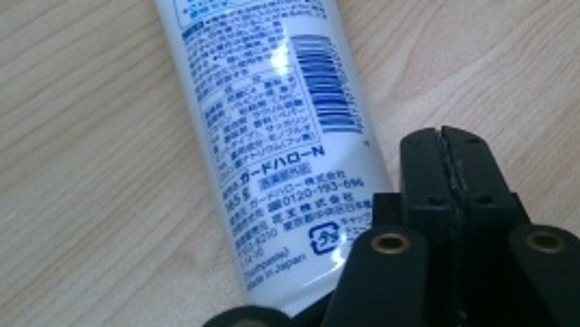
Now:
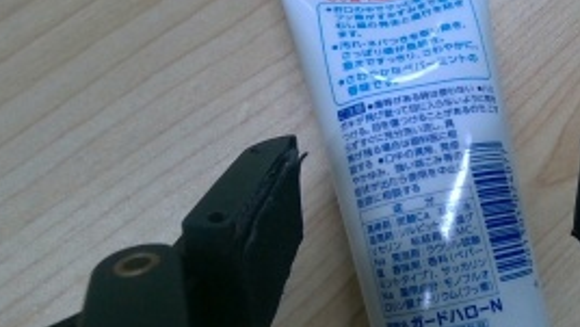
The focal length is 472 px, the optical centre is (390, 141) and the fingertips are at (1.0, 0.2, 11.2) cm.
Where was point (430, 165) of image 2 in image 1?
[258, 54]
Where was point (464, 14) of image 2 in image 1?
out of view
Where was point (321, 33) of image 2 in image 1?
out of view
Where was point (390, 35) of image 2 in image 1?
out of view
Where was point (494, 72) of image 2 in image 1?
[331, 2]
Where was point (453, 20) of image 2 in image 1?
out of view
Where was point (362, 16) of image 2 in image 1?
out of view
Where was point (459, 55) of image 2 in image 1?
out of view
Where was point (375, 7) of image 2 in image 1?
out of view
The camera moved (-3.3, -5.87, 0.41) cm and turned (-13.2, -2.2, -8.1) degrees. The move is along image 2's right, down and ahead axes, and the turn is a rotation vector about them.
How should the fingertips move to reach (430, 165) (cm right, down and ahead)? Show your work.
Match in image 1: (258, 54)
Lens distortion: small
With the camera's turn undone = (258, 54) rotated by (13.2, 2.2, 8.1) degrees = (290, -82)
Parallax in y = -82 - 165 = -247 px
Pixels from centre = -82 - 141 = -223 px
Depth = (focal length × move down - pixels from centre × move ahead) / parallax = (472 × (-5.87) - (-223) × 0.41) / (-247) = (-2770.64 - (-91.43)) / (-247) = -2679.21 / (-247) = 10.8 cm
Right of the camera = (x - centre x) × depth / focal length = (430 - 390) × 10.8 / 472 = 0.9 cm
Down from the camera = (y - centre y) × depth / focal length = (165 - 141) × 10.8 / 472 = 0.5 cm
Offset = (right, down, depth) - fingertips = (0.9, 0.5, 10.8) - (1.0, 0.2, 11.2) = (-0.1, 0.3, -0.4) cm
If I closed now, would that point be between the fingertips? yes
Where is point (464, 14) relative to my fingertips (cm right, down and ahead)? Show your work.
Match in image 1: out of view, so can't triangulate
Depth by eye ≈ 12.4 cm
Right of the camera = (x - centre x) × depth / focal length = (464 - 390) × 12.4 / 472 = 1.9 cm
Down from the camera = (y - centre y) × depth / focal length = (14 - 141) × 12.4 / 472 = -3.3 cm
Offset = (right, down, depth) - fingertips = (1.9, -3.3, 12.4) - (1.0, 0.2, 11.2) = (0.9, -3.5, 1.2) cm
If I closed now, would that point be between the fingertips? no
